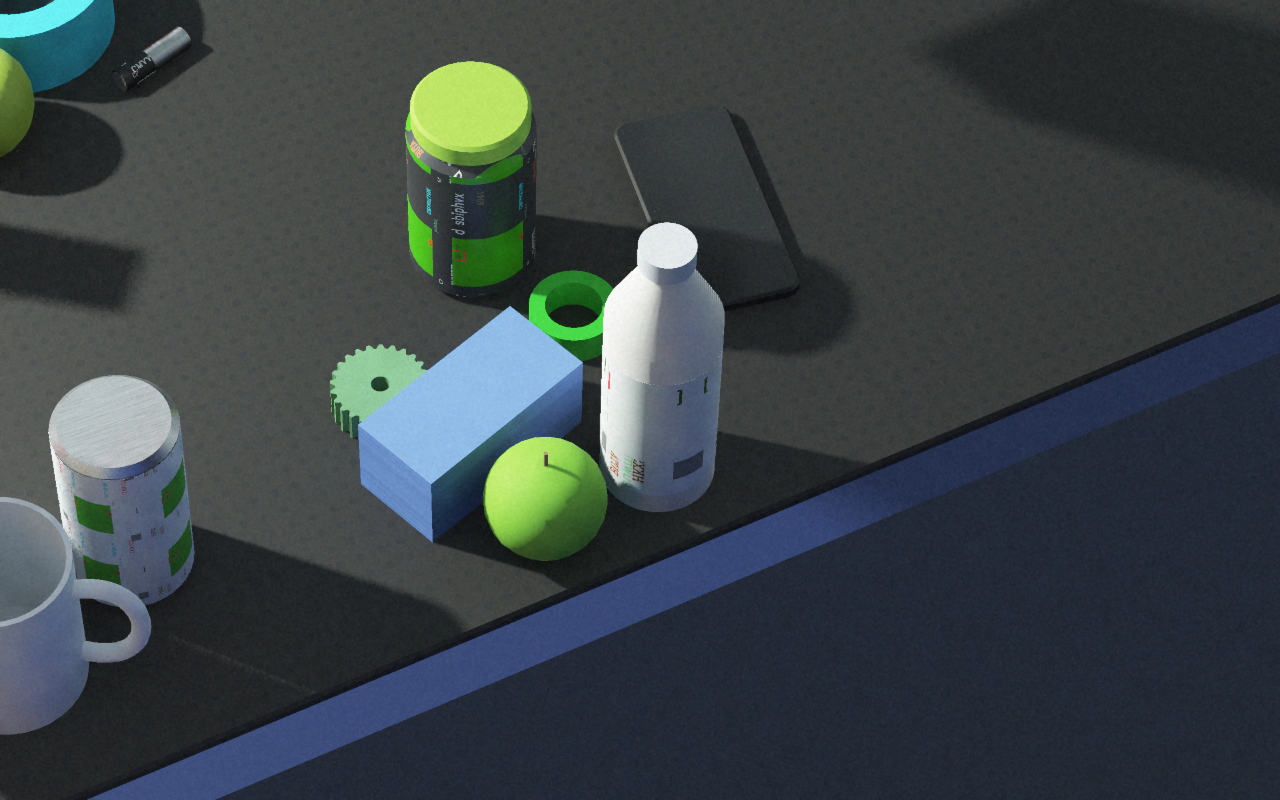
Input: What distance separates the phone at <710, 200> from the camera? (in metres)
Output: 2.24
Input: which is nearer, the bottle at <661, 376> or pixel <1258, 23>
Output: bottle at <661, 376>
Input: How far back from the lens is the jar at <471, 179>? (in metres)
Output: 2.12
Input: How far does the camera sit from pixel <974, 342>? (in metres)
Output: 2.20
Input: distance from camera to the mug at <55, 628>? (in metres)
Output: 1.97
Input: What depth does the camera see pixel <230, 727> at? (in metres)
Output: 2.03
Input: depth from camera for pixel <111, 395>
(in metres)
Output: 2.00
